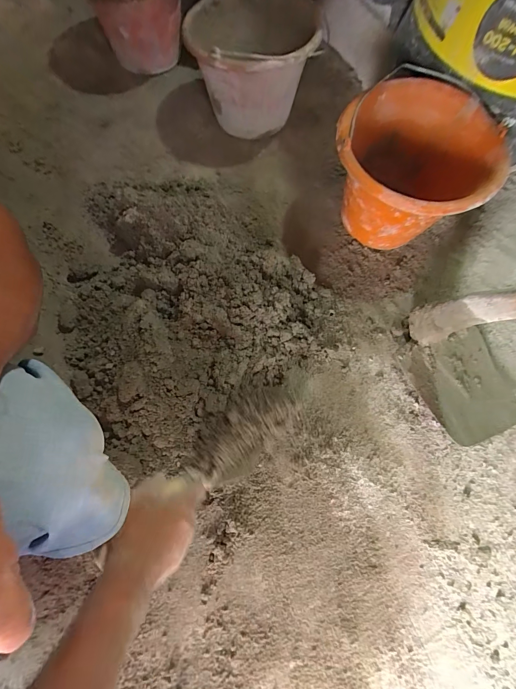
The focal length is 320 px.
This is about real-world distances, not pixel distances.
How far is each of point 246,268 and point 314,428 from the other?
0.28m

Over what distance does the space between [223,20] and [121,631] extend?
898 millimetres

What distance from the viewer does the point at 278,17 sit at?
659 millimetres

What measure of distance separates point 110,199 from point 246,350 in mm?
399

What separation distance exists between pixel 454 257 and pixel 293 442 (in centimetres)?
49.1

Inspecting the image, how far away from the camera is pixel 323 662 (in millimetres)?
388

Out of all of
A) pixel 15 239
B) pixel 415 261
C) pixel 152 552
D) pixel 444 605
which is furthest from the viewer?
pixel 415 261

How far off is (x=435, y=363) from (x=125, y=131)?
78.9 centimetres

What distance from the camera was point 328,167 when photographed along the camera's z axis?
28.60 inches

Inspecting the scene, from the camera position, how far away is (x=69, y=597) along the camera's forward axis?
392 mm

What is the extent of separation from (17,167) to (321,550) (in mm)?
916

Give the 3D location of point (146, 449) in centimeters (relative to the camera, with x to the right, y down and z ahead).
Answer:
(-16.3, 15.4, 44.0)

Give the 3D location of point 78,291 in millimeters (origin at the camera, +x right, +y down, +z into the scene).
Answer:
(-320, -91, 558)

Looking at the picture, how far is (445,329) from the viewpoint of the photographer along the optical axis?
0.53 m

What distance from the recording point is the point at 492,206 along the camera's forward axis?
0.72 meters

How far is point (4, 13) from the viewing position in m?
0.81

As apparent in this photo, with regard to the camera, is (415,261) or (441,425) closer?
(441,425)

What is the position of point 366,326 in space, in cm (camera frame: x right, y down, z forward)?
(19.1, -2.8, 58.3)

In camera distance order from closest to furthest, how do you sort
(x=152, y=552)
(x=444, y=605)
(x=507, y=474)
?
1. (x=152, y=552)
2. (x=444, y=605)
3. (x=507, y=474)

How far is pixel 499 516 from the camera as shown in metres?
0.47

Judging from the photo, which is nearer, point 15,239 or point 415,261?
point 15,239

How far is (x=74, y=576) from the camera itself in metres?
0.40

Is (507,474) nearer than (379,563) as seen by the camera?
No
